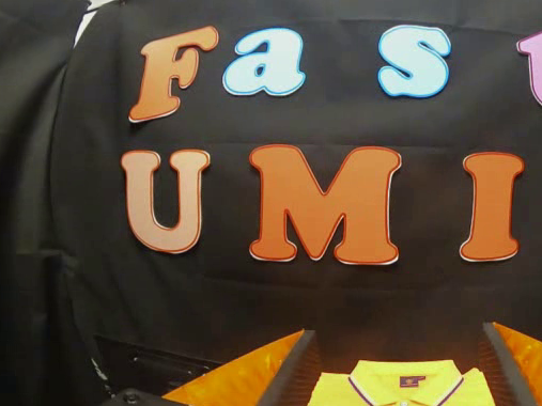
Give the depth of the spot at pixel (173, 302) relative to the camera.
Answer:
About 968 millimetres from the camera.
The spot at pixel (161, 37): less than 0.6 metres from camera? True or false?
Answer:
false
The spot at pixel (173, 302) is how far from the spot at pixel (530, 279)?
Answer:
approx 1018 millimetres
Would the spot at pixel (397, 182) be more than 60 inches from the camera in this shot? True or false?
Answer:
false
